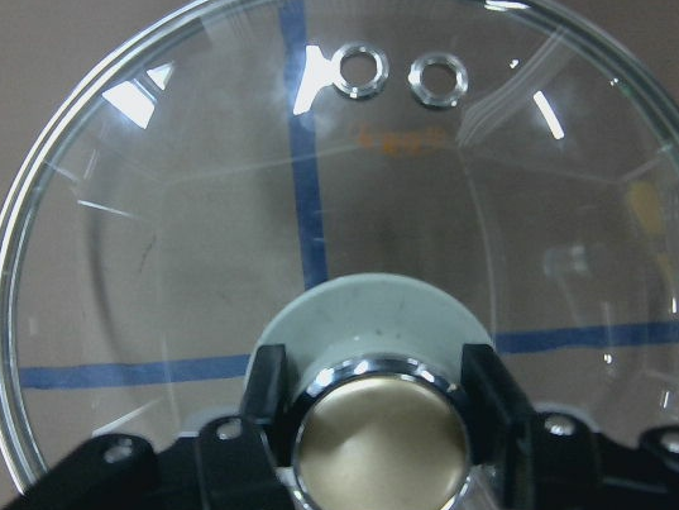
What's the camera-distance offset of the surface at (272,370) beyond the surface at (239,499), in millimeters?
54 mm
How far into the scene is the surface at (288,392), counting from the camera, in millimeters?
141 mm
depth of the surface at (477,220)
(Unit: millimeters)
228 mm
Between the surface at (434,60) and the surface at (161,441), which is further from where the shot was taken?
the surface at (161,441)
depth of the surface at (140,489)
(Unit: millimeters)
100 mm
